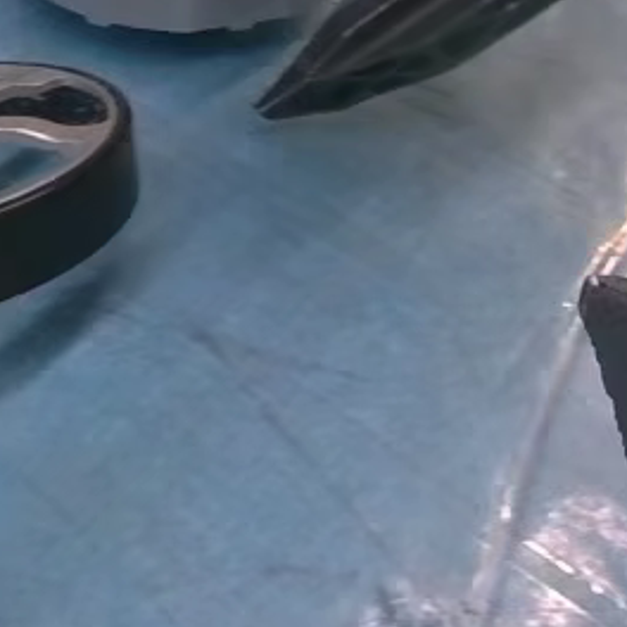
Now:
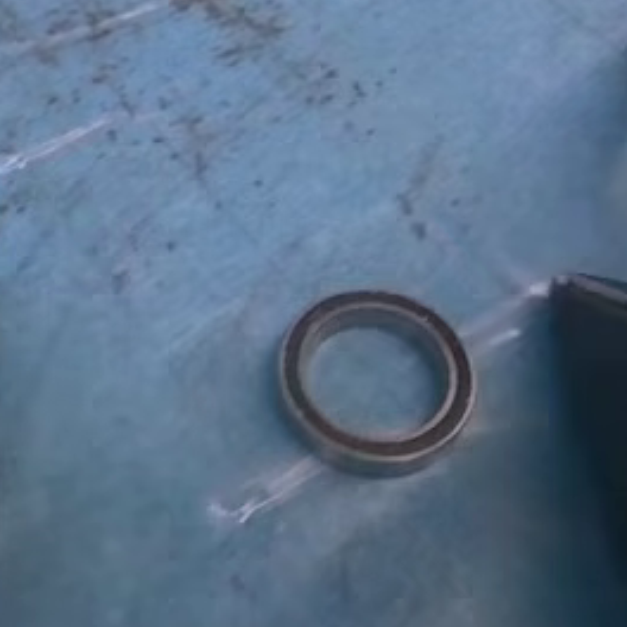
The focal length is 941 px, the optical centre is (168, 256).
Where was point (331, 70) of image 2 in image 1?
out of view
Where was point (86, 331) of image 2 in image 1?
out of view
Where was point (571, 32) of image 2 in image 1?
out of view
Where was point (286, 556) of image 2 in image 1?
out of view
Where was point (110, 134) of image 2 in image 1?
out of view
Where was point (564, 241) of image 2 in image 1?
out of view
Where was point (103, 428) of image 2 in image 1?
out of view
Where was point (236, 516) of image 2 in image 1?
out of view
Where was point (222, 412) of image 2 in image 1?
out of view
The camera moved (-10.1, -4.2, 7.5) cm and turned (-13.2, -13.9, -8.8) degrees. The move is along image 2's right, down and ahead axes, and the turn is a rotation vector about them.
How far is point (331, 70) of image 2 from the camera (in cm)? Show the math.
Match in image 1: out of view, so can't triangulate
Depth ≈ 12.7 cm
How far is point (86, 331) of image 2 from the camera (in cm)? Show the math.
Match in image 1: out of view, so can't triangulate
Depth ≈ 10.7 cm
